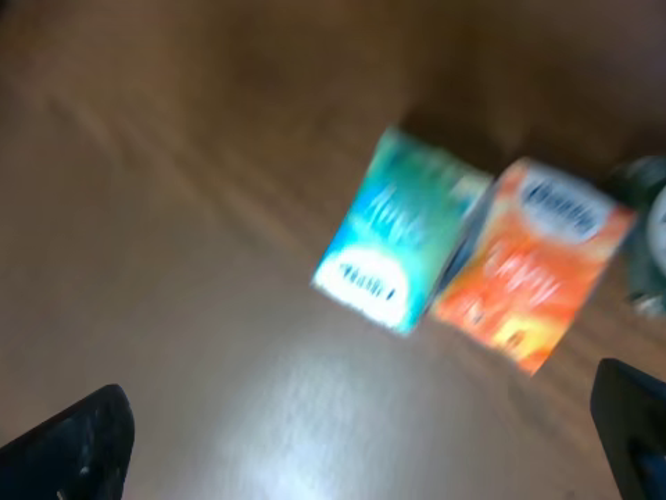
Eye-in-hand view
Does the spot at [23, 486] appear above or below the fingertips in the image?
Below
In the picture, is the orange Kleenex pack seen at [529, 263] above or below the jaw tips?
Above
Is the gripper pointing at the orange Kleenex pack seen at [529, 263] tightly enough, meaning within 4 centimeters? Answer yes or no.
No
